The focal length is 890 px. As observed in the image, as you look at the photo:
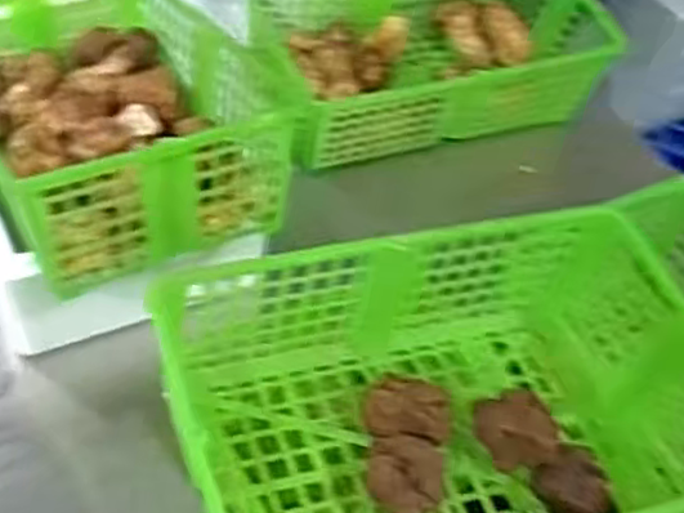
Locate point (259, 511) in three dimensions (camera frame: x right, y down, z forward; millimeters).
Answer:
(-52, 163, 554)

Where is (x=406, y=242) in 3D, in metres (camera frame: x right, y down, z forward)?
(0.040, -0.007, 0.586)

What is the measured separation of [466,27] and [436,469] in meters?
0.59

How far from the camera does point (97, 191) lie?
1.868 feet

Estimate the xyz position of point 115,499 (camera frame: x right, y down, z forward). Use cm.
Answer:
(-17.4, 18.6, 65.3)

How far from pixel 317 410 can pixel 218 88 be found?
27.6 centimetres

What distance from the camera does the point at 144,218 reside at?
595 millimetres

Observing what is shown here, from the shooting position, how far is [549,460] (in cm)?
56.9

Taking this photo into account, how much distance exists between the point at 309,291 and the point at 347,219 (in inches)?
14.33

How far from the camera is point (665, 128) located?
69.94 inches

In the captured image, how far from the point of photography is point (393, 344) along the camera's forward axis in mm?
640

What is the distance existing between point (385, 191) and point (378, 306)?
1.074 ft

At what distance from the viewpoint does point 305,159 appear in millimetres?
863

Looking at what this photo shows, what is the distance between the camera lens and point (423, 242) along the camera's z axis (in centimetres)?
59.4

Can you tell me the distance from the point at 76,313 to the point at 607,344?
0.40m

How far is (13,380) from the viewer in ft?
2.31

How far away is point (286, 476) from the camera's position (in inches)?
22.21

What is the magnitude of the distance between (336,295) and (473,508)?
165mm
